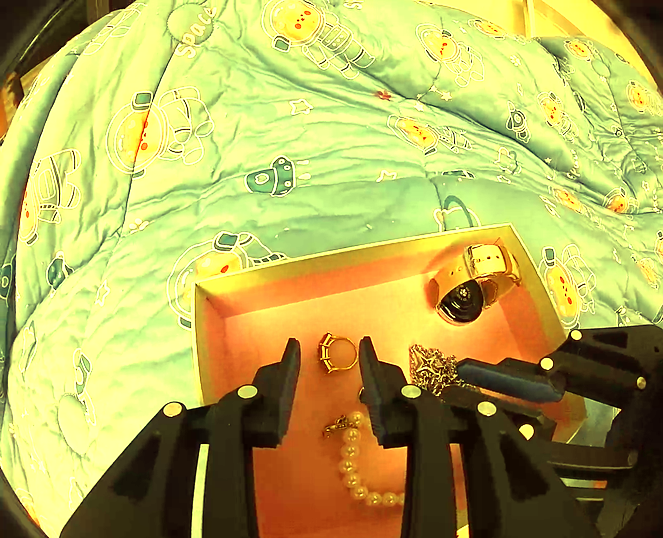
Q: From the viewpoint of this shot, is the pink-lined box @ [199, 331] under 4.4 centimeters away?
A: no
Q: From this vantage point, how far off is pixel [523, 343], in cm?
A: 14 centimeters or so.
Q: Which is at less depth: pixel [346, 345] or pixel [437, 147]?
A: Closer: pixel [346, 345]
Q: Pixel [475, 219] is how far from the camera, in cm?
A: 18 centimeters, roughly.
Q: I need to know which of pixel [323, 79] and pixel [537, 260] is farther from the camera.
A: My answer is pixel [323, 79].
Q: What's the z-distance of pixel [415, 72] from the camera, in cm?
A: About 22 centimeters.
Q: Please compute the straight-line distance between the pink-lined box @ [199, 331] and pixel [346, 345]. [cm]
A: Roughly 8 centimeters in a straight line.
